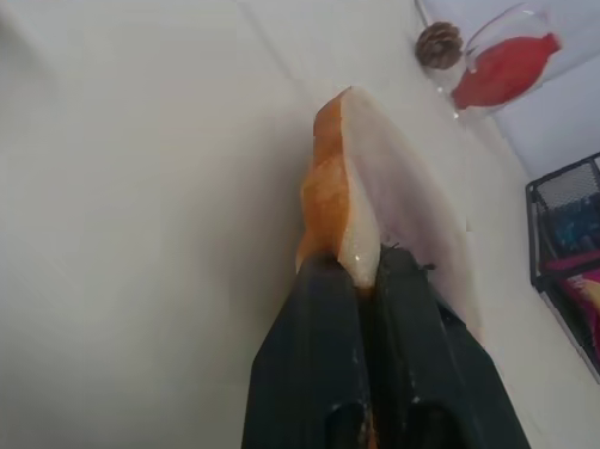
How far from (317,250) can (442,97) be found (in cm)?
34.9

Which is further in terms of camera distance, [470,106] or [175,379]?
[470,106]

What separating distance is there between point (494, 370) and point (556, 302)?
1.190 feet

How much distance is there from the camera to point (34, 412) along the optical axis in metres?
0.08

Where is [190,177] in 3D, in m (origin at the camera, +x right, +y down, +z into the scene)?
(-0.030, -0.013, 0.130)

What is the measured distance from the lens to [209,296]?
117 millimetres

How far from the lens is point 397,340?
0.07m

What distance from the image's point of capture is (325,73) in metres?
0.23

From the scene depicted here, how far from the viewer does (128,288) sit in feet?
0.34

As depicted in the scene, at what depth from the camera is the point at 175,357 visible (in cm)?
10.4

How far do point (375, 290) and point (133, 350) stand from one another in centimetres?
5.2

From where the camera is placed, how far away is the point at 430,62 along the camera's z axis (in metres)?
0.38

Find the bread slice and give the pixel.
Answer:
[391, 195]

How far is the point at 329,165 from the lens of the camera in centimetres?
11.2

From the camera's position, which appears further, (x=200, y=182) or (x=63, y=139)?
(x=200, y=182)

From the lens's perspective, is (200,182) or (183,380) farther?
(200,182)

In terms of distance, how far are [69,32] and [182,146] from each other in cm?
4.0

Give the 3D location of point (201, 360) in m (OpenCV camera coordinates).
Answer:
(-0.022, 0.031, 0.108)
